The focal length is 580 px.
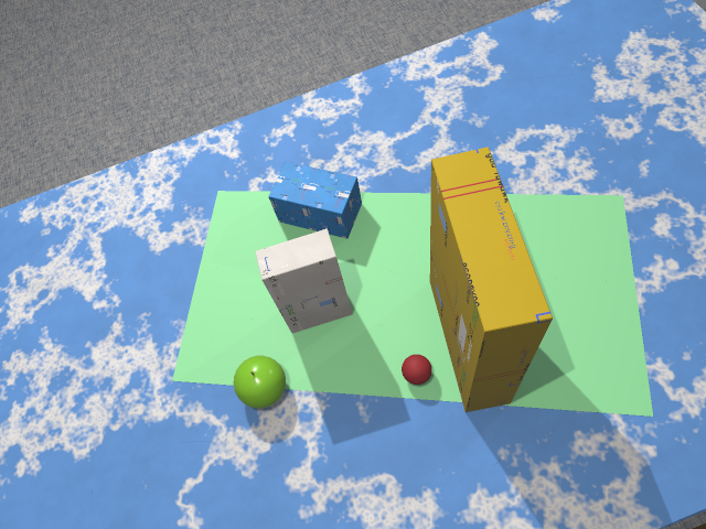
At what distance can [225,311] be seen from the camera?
2.835ft

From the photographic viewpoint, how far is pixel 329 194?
2.799ft

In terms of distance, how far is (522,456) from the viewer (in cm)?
72.6

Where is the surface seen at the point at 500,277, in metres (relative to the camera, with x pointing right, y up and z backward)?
(0.132, -0.011, -0.527)

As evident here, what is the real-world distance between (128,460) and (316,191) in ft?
1.50

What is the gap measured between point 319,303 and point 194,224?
0.973 feet

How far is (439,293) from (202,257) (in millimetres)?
385

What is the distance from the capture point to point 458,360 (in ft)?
2.35

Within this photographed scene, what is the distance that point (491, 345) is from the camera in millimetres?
540

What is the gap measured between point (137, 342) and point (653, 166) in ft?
2.69

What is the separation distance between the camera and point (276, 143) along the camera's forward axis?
100.5 cm

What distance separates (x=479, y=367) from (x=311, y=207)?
0.37 meters

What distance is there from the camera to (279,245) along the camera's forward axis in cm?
70.0

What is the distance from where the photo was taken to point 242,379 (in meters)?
0.75

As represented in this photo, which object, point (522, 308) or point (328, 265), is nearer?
point (522, 308)

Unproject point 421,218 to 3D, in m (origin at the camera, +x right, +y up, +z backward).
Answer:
(0.106, 0.071, -0.901)

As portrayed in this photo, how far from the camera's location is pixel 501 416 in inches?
29.60

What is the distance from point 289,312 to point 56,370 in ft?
1.23

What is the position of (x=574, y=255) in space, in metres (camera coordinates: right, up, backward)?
(0.316, 0.013, -0.845)

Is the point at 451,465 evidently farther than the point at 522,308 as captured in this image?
Yes
